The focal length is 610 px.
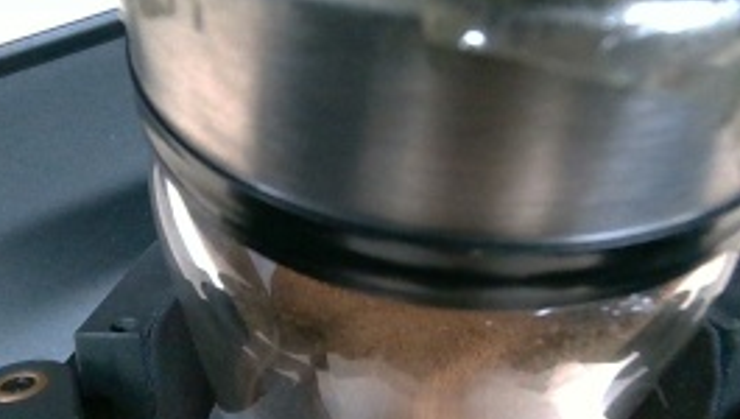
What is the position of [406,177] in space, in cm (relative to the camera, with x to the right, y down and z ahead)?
(0.3, -0.3, 5.1)

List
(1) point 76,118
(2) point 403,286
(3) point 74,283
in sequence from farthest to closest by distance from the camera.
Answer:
(1) point 76,118 > (3) point 74,283 > (2) point 403,286

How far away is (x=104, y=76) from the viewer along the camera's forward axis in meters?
0.229

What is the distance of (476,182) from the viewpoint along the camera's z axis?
0.166 feet

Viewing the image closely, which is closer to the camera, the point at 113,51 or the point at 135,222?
the point at 135,222

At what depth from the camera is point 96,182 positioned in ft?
0.641

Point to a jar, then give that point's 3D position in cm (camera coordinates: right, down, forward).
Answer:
[459,222], at (0.8, 0.1, 5.2)

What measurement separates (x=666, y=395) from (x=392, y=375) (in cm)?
4.4

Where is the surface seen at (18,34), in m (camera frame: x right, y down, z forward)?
(-0.160, -0.079, 0.273)

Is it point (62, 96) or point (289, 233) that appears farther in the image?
point (62, 96)

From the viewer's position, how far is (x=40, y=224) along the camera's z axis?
0.184 metres

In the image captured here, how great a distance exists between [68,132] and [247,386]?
0.559 feet

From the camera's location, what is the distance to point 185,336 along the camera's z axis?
0.260ft

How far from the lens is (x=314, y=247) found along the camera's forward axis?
0.055m

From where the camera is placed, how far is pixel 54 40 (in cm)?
23.6

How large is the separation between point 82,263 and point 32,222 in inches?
0.99

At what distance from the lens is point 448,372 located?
0.060 metres

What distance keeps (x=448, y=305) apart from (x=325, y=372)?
0.055ft
